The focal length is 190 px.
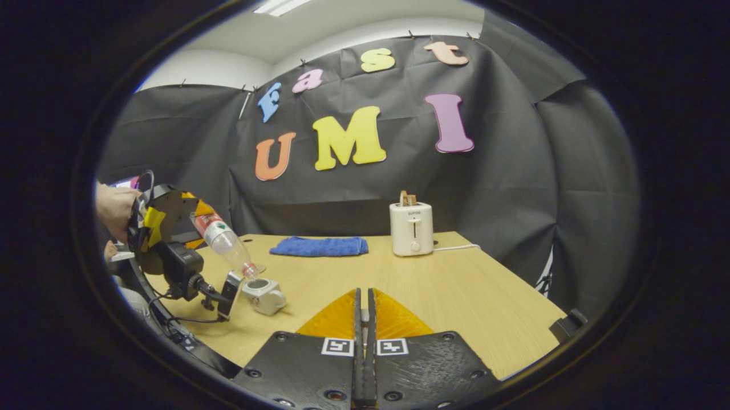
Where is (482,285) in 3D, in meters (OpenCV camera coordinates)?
(0.234, 0.173, 0.285)

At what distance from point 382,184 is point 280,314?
2.104 ft

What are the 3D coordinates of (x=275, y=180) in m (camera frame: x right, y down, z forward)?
(-0.524, -0.192, 0.936)

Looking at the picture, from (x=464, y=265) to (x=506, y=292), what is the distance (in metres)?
0.168

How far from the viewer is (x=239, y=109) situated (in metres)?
1.053

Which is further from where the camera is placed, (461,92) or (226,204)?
(226,204)

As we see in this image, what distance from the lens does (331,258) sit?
55.0 centimetres

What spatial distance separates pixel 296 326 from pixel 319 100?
112.5 centimetres

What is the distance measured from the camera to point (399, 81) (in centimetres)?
67.5

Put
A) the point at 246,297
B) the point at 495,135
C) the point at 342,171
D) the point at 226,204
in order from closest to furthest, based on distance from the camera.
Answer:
the point at 246,297 < the point at 495,135 < the point at 342,171 < the point at 226,204

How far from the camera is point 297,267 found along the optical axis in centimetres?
47.6

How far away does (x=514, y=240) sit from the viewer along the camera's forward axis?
0.560 m

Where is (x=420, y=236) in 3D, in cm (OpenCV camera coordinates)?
(15.4, 8.6, 50.5)

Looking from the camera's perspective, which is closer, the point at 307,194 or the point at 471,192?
the point at 471,192

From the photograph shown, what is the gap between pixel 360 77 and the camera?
29.47 inches

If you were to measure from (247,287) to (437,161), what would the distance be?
2.411ft

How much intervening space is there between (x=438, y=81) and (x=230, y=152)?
1.463 m

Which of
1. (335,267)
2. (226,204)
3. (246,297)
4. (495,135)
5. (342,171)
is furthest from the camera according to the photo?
(226,204)

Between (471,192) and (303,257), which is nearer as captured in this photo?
(303,257)

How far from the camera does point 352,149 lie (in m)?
0.792

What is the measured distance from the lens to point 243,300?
0.862 feet

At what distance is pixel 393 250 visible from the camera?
0.551m

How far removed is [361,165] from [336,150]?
0.164 metres
